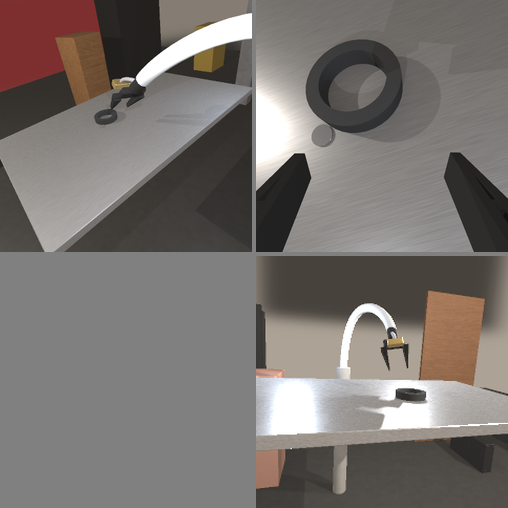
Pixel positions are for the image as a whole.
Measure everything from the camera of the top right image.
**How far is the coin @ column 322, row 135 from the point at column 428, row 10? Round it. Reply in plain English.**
The coin @ column 322, row 135 and the point at column 428, row 10 are 21 centimeters apart.

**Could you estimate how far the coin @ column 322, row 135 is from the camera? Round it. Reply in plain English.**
The estimated depth of the coin @ column 322, row 135 from the camera is 19 centimeters.

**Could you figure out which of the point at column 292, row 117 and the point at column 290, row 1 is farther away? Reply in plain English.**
From the camera's viewpoint, the farther of the point at column 292, row 117 and the point at column 290, row 1 is the point at column 290, row 1.

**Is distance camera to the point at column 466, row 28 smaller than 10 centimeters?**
no

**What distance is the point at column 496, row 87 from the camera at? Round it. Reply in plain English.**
Relative to the camera, the point at column 496, row 87 sits at a depth of 18 centimeters.

